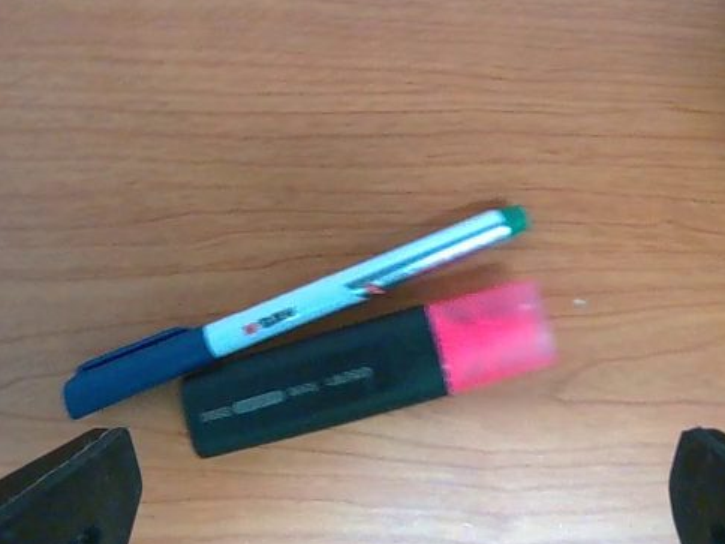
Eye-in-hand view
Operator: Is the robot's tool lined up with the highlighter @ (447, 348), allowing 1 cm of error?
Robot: no
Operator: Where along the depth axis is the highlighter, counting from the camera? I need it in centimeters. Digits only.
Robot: 16.2
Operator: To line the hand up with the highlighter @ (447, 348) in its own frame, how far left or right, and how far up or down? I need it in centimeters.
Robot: 1.2 to the right / 2.0 down
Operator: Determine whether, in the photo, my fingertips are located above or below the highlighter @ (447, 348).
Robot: below
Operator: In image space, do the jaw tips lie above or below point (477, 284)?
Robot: below
